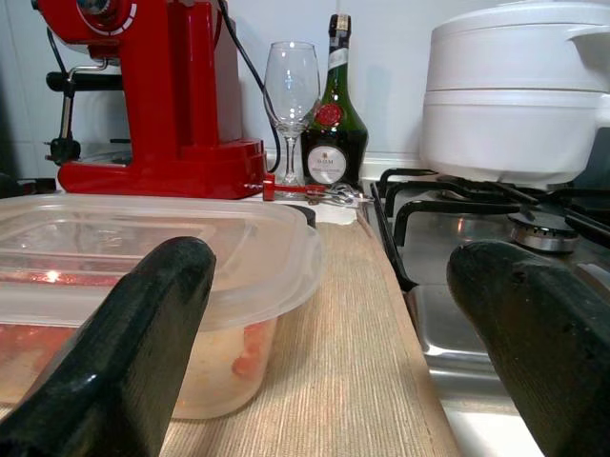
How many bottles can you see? There is one bottle in view.
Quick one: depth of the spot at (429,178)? 0.503 meters
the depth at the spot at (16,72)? 0.640 meters
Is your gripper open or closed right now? My gripper is open.
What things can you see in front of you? I can see a red kitchen machine, a clear plastic container with a lid, a wine glass, a green bottle, and white cookware on a gas stove.
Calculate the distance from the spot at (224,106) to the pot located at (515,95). 0.342 meters
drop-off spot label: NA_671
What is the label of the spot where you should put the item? The drop-off spot label is NA_671.
